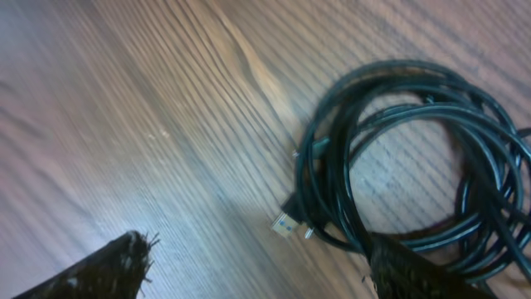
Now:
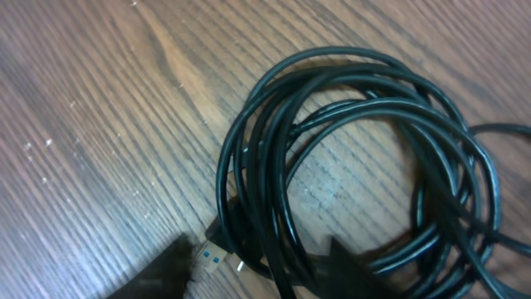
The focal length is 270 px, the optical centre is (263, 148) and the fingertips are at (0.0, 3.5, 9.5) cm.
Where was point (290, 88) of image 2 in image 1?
[354, 95]
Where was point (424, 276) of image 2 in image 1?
[464, 255]
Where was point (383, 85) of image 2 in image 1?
[437, 92]
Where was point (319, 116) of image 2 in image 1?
[377, 119]
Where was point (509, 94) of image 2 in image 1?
out of view
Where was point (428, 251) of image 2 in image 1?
[470, 234]
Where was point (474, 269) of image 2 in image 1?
[512, 252]
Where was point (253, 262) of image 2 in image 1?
[320, 229]
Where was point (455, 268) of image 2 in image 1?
[493, 250]
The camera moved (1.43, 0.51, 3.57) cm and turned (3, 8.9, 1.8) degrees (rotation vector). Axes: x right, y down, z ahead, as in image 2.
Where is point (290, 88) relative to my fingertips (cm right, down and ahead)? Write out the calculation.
In image 1: (354, 95)
Lens distortion: small
With the camera's turn undone = (354, 95) rotated by (-3, -8.9, -1.8) degrees = (307, 109)
Parallax in y = 109 − 88 = 21 px
Pixels from centre = 109 − 148 = -39 px
Depth = (focal length × move down − pixels from centre × move ahead) ÷ parallax = (270 × 0.51 − (-39) × 3.57) ÷ 21 = (137.7 − (-139.23)) ÷ 21 = 276.93 ÷ 21 = 13.2 cm
Right of the camera = (x − centre x) × depth ÷ focal length = (290 − 263) × 13.2 ÷ 270 = 1.3 cm
Down from the camera = (y − centre y) × depth ÷ focal length = (88 − 148) × 13.2 ÷ 270 = -2.9 cm
From the fingertips = (right, down, depth) − fingertips = (1.3, -2.9, 13.2) − (0.0, 3.5, 9.5) = (1.3, -6.4, 3.7) cm
If I closed now, would that point be between the fingertips? no
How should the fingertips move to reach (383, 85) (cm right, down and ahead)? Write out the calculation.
In image 1: (437, 92)
Lens distortion: small
With the camera's turn undone = (437, 92) rotated by (-3, -8.9, -1.8) degrees = (380, 106)
Parallax in y = 106 − 85 = 21 px
Pixels from centre = 106 − 148 = -42 px
Depth = (focal length × move down − pixels from centre × move ahead) ÷ parallax = (270 × 0.51 − (-42) × 3.57) ÷ 21 = (137.7 − (-149.94)) ÷ 21 = 287.64 ÷ 21 = 13.7 cm
Right of the camera = (x − centre x) × depth ÷ focal length = (383 − 263) × 13.7 ÷ 270 = 6.1 cm
Down from the camera = (y − centre y) × depth ÷ focal length = (85 − 148) × 13.7 ÷ 270 = -3.2 cm
From the fingertips = (right, down, depth) − fingertips = (6.1, -3.2, 13.7) − (0.0, 3.5, 9.5) = (6.1, -6.7, 4.2) cm
If I closed now, would that point be between the fingertips? no
